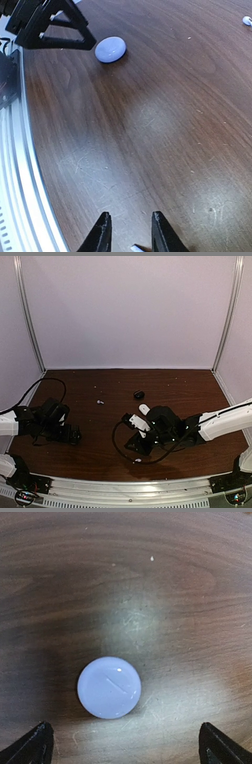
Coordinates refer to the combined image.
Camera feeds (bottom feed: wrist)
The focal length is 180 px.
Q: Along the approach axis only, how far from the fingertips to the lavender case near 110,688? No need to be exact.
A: 4 centimeters
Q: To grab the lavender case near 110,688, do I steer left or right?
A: left
